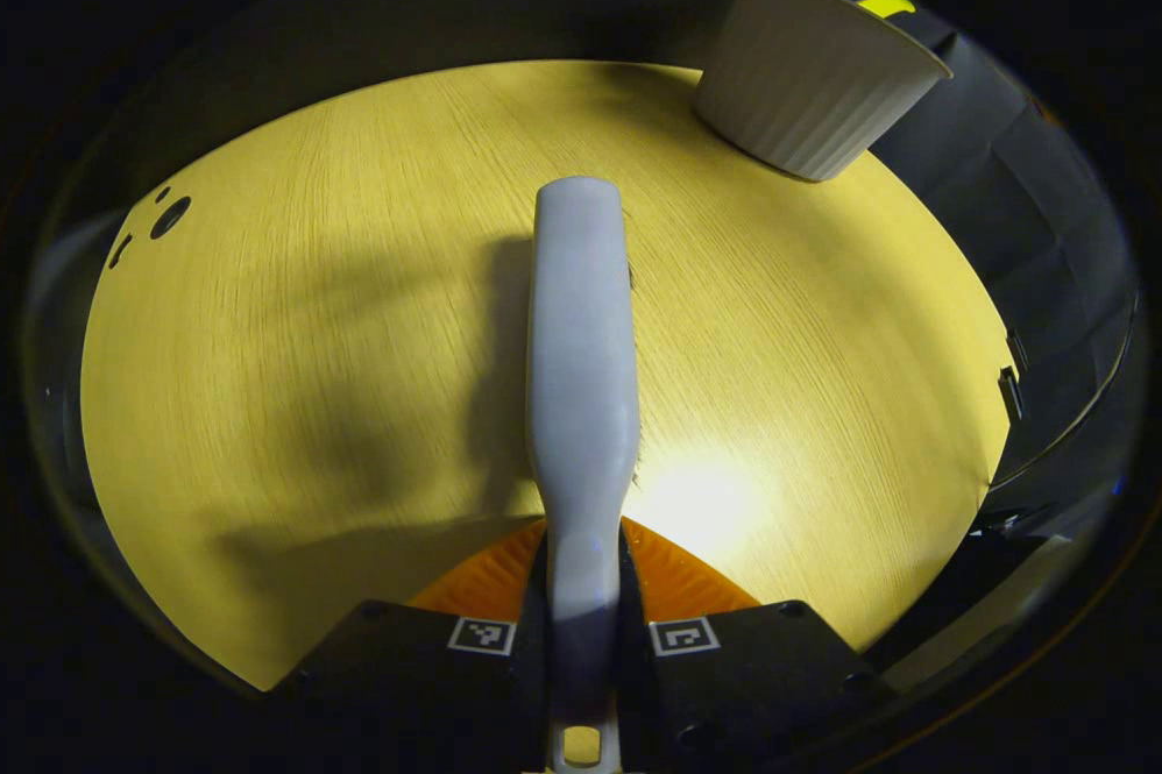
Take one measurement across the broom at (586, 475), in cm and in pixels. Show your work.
Physical span ≈ 2.9 cm
Endpoints: (536, 478), (632, 473)
Apparent span = √((632 - 536)² + (478 - 473)²) = 96 px
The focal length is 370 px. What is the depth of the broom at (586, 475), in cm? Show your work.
Distance from the camera = focal length × physical span / apparent span = 370 × 2.9 / 96 = 11.2 cm
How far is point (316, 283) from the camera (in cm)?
16.3
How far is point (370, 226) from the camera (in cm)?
18.2
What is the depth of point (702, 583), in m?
0.090
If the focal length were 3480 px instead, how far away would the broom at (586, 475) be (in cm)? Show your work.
Distance from the camera = focal length × physical span / apparent span = 3480 × 2.9 / 96 = 105.1 cm
